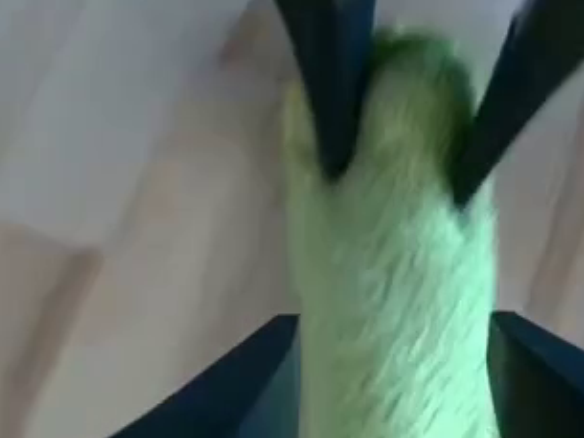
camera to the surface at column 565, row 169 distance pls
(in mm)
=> The camera is separated from the surface at column 565, row 169 by 178 mm.
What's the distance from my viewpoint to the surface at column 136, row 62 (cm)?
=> The range from the camera to the surface at column 136, row 62 is 20.3 cm.
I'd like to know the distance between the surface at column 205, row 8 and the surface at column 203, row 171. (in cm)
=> The Euclidean distance from the surface at column 205, row 8 to the surface at column 203, row 171 measures 5.7 cm.
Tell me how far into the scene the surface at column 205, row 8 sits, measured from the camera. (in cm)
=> Looking through the camera, the surface at column 205, row 8 is about 20.6 cm away.
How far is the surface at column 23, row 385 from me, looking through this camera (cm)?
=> Seen from the camera, the surface at column 23, row 385 lies at a depth of 17.7 cm.
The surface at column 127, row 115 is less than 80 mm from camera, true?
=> Nope.
